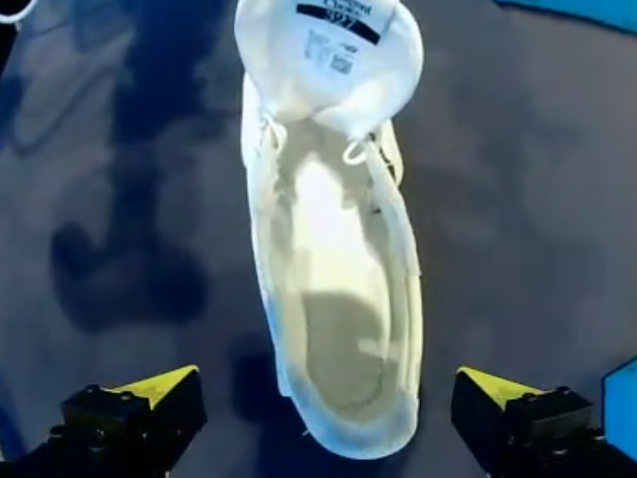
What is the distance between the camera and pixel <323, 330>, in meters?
0.231 meters
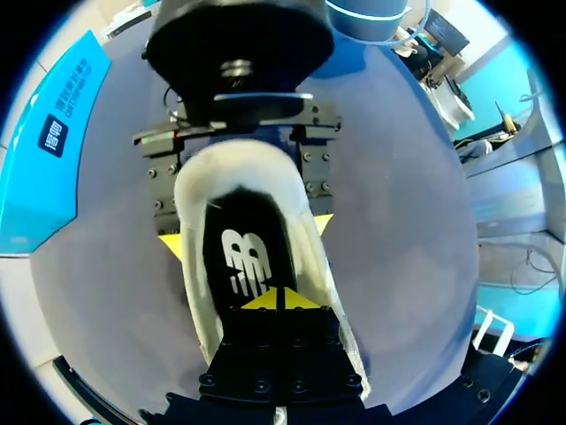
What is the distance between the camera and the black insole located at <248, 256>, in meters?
0.125 meters
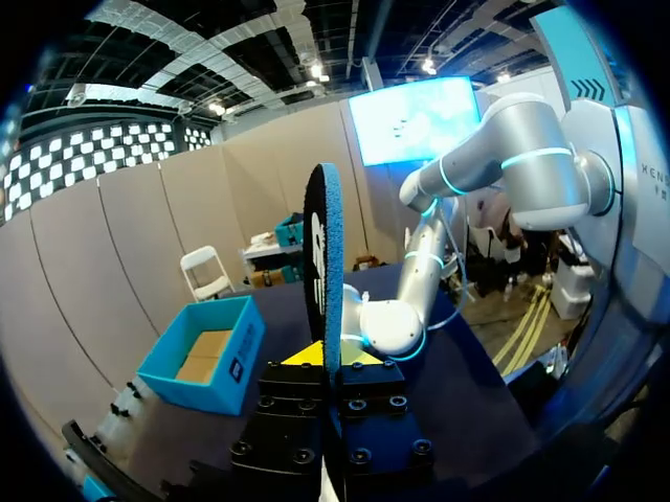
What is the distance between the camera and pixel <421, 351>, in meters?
0.516 meters
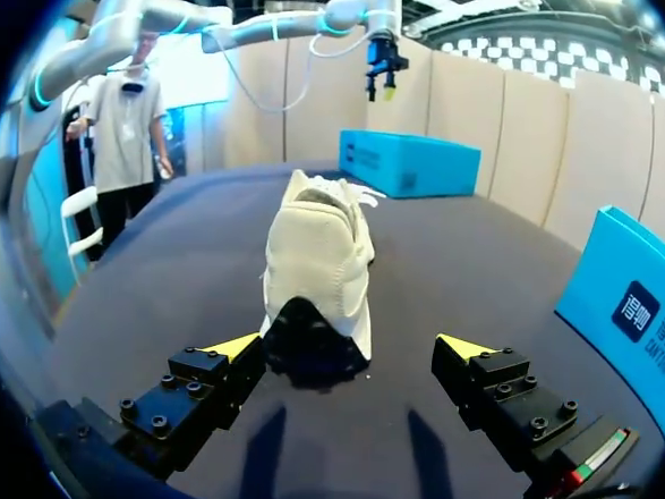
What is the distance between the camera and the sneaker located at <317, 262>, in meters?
0.122 meters
